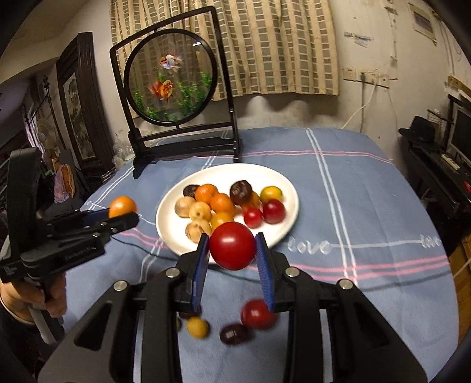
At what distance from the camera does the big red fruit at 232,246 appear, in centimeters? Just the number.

10.6

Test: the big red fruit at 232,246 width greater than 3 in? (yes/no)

No.

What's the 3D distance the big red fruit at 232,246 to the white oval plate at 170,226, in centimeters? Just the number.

23.9

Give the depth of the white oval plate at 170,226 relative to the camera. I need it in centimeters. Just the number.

31.4

